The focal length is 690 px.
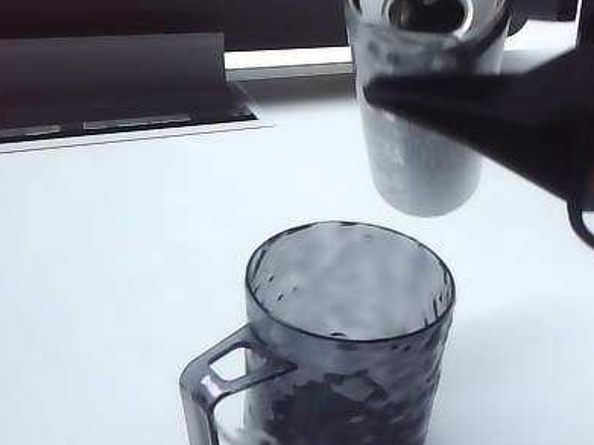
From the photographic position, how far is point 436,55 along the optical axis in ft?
0.721

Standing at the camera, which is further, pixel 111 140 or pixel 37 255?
pixel 111 140

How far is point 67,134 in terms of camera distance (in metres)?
0.566

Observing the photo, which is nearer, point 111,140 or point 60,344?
point 60,344

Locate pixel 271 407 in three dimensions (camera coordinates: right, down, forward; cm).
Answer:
(-0.9, 6.4, 24.3)

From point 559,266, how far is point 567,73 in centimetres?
25.3

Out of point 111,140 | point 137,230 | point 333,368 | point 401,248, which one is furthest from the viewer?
point 111,140

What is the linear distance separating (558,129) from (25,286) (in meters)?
0.298

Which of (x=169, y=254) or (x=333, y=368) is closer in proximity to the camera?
(x=333, y=368)

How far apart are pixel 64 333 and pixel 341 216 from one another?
0.648ft

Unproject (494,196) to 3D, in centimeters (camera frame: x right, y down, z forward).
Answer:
(15.1, -2.0, 51.7)

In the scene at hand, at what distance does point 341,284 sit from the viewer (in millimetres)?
291

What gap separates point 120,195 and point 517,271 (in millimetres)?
271

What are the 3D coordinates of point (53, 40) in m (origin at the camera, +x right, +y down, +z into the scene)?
(-0.208, -0.157, 0.605)

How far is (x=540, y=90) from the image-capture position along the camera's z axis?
21.5 centimetres

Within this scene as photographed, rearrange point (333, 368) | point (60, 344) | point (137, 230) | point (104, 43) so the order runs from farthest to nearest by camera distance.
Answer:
point (104, 43) > point (137, 230) > point (60, 344) > point (333, 368)

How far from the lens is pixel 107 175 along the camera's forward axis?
510 mm

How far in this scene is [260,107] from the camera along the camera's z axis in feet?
2.131

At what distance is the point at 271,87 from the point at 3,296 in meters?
0.384

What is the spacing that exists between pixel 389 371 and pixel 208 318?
6.68 inches

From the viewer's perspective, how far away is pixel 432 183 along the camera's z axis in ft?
0.976

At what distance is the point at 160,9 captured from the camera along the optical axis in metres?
0.653

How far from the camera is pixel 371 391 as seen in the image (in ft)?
0.744
